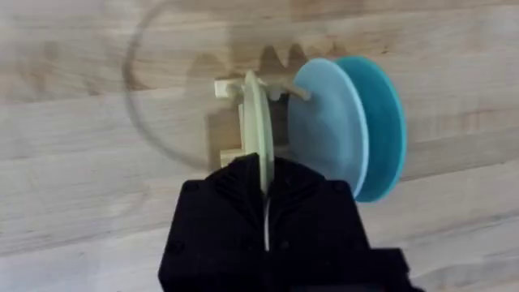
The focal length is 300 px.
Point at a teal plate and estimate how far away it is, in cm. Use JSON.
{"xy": [374, 85], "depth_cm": 19.9}
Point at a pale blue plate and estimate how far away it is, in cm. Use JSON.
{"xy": [328, 138], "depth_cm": 22.3}
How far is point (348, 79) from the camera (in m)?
0.189
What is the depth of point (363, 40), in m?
0.286
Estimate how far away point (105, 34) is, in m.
0.240
